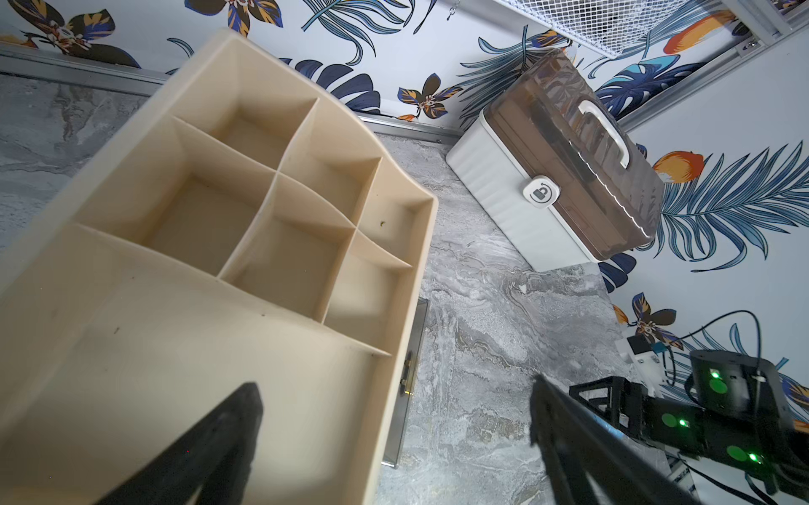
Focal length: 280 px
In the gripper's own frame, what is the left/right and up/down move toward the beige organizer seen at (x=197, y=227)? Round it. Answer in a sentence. Aiming the tool tip at the beige organizer seen at (x=197, y=227) without moving forward requires 11 centimetres to the left and 2 centimetres up.
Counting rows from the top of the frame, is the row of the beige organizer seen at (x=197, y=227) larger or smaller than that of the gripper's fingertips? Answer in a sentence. The row number is smaller for the beige organizer seen at (x=197, y=227).
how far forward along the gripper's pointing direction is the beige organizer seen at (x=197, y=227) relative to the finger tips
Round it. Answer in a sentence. The forward offset of the beige organizer seen at (x=197, y=227) from the gripper's fingertips along the gripper's axis is 8 centimetres.
